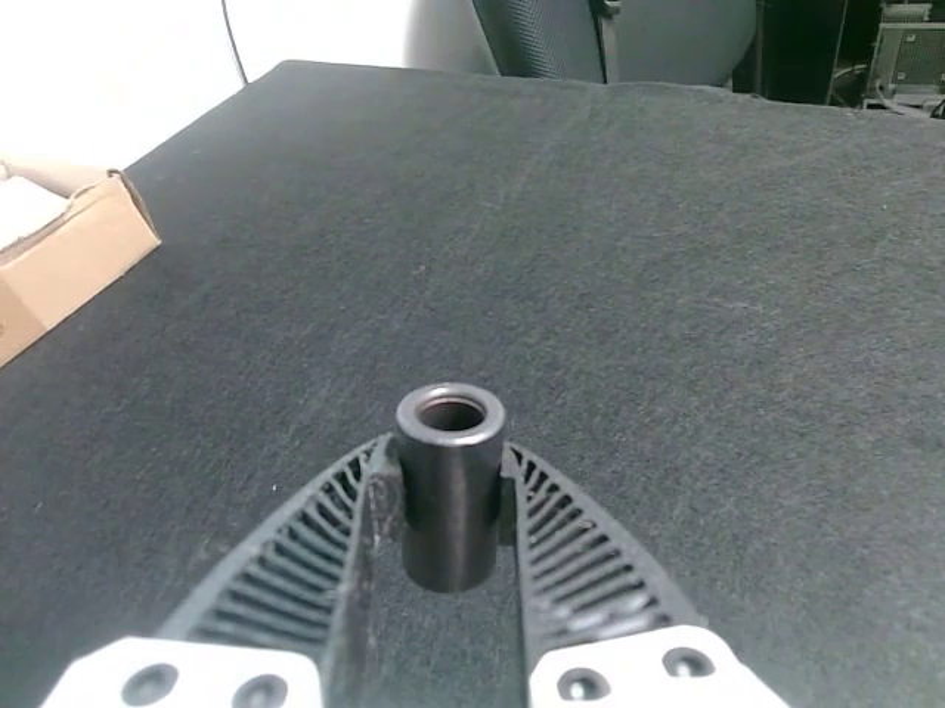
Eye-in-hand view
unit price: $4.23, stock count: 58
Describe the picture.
A gripper with ribbed fingers holds a hollow metal cylinder above a dark grey surface, with a cardboard box at the left and a chair-like object in the background.
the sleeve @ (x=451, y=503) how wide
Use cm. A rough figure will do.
approximately 2 cm
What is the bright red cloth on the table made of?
The table covering isn't bright red; it is dark grey and looks like felt or carpet.
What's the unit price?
$4.23
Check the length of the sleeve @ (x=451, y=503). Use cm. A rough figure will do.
approximately 4 cm
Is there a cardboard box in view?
Yes, part of a cardboard box is visible on the left.
